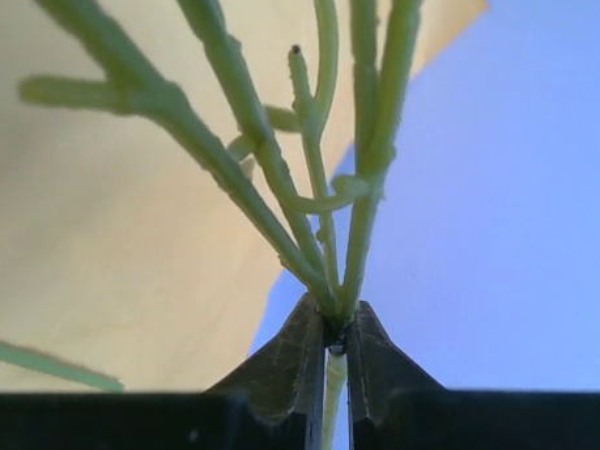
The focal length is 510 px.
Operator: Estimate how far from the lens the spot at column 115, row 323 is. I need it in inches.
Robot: 9.5 in
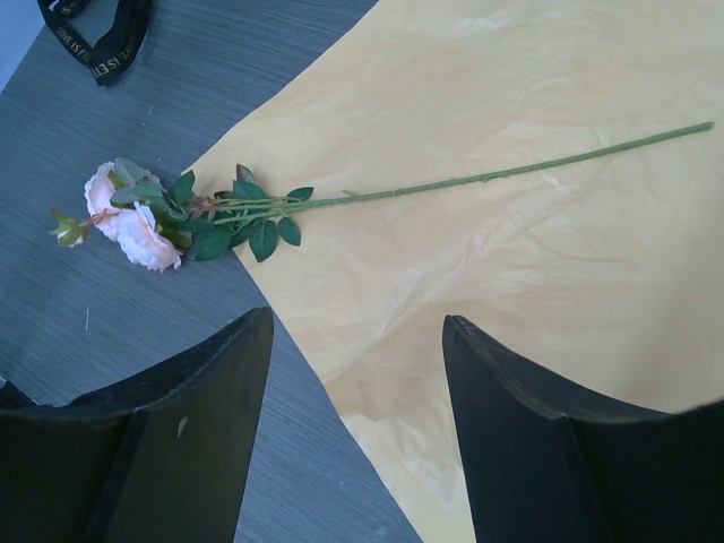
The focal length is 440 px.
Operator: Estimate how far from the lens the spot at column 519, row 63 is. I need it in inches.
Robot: 15.9 in
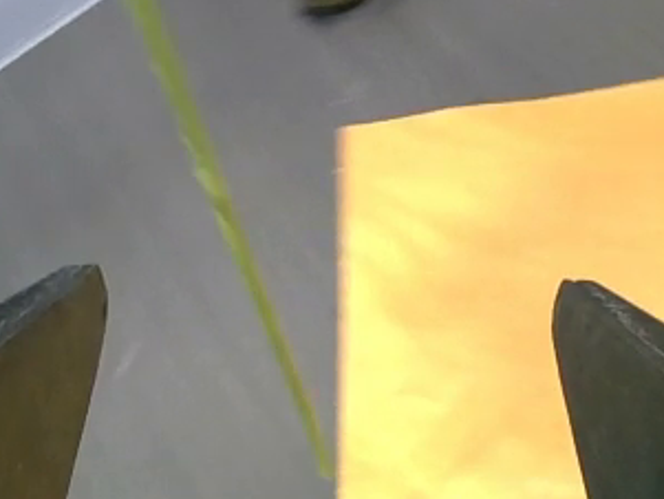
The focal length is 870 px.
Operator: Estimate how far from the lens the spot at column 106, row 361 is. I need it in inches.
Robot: 22.6 in
